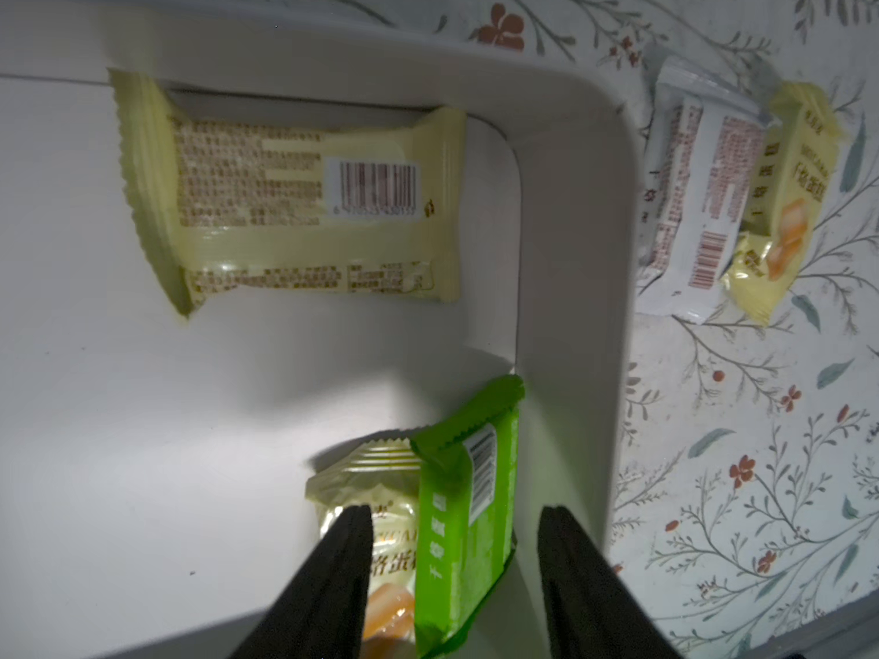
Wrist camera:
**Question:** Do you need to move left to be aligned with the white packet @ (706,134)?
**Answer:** no

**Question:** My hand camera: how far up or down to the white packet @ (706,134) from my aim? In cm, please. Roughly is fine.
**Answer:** up by 8 cm

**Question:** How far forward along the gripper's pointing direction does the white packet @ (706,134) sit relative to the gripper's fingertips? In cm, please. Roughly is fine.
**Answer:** ~9 cm

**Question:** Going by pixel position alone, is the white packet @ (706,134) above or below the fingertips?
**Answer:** above

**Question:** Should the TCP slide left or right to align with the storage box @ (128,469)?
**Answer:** left

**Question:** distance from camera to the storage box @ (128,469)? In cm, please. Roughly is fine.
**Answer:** ~11 cm

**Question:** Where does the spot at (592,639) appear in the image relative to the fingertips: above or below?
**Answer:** below

